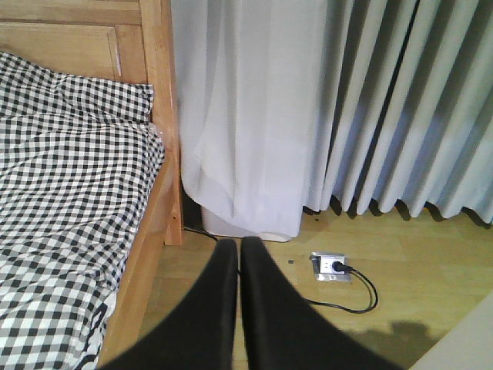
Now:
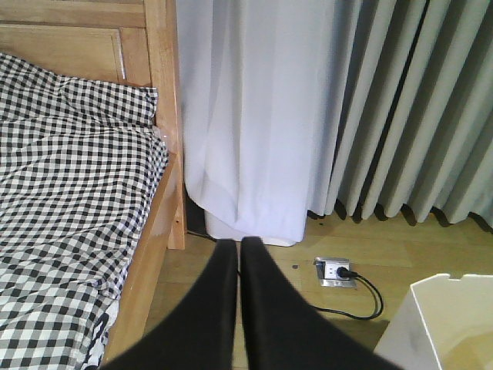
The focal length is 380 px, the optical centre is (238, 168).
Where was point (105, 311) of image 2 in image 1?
[103, 302]
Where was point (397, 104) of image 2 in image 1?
[391, 100]
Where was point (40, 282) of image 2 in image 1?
[39, 273]
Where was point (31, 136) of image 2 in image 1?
[28, 132]
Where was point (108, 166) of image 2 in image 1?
[105, 162]
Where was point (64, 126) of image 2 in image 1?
[61, 122]
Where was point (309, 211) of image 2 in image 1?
[304, 207]
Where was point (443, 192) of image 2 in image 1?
[436, 187]
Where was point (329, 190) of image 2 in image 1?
[324, 186]
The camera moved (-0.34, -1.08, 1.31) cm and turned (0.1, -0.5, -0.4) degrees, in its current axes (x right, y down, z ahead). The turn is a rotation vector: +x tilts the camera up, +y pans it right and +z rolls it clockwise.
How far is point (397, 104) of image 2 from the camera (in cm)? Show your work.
Same point in image 1: (391, 100)
Lens distortion: small
Corrected for the turn = (391, 100) rotated by (-0.1, 0.5, 0.4) degrees = (395, 102)
Parallax in x = 395 - 397 = -2 px, too small to triangulate
Depth by eye ≈ 120.5 cm
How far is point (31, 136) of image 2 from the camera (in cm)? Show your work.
Same point in image 1: (28, 132)
Lens distortion: small
Corrected for the turn = (28, 132) rotated by (-0.1, 0.5, 0.4) degrees = (33, 131)
Parallax in y = 131 - 136 = -5 px, too small to triangulate
Depth by eye ≈ 83.2 cm
